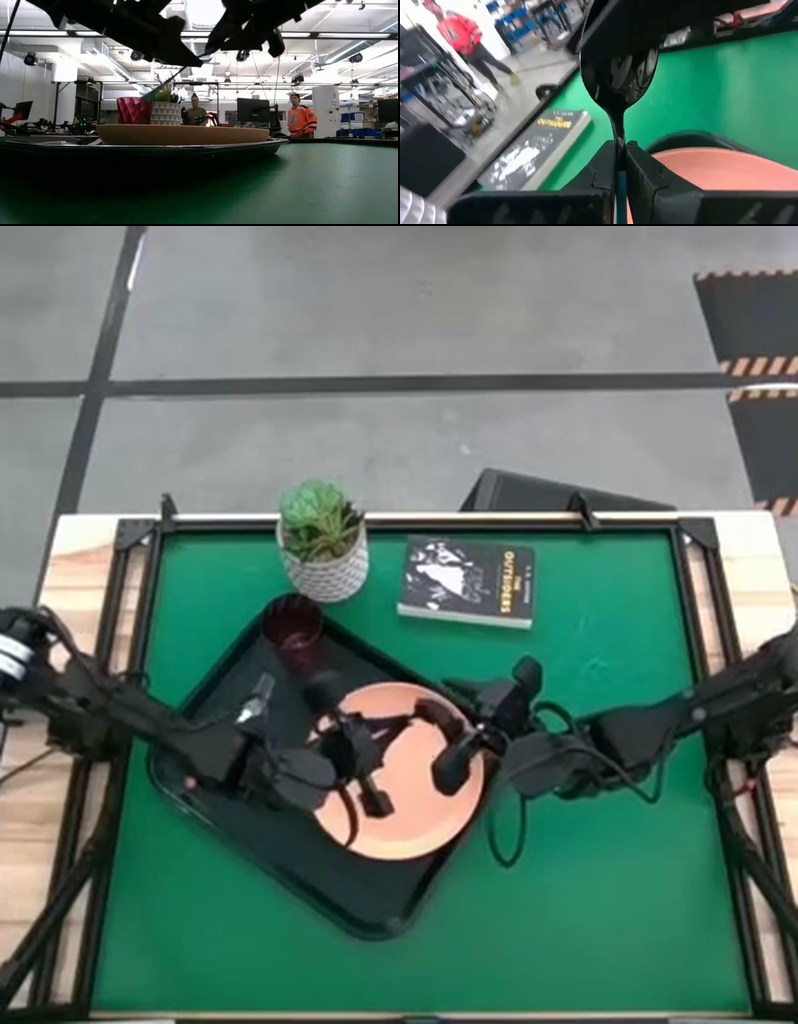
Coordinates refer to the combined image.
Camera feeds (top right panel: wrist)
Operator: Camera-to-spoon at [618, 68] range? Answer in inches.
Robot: Approximately 4.2 inches.
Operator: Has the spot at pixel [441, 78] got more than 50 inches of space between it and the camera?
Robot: Yep.
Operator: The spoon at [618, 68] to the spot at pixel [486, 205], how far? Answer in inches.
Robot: Approximately 3.4 inches.
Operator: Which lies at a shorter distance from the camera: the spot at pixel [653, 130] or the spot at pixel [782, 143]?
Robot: The spot at pixel [782, 143].
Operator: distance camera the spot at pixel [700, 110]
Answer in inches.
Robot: Approximately 13.5 inches.
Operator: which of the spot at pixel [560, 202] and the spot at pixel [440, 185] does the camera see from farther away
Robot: The spot at pixel [440, 185].
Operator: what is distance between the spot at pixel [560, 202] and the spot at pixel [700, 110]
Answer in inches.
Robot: Approximately 14.0 inches.
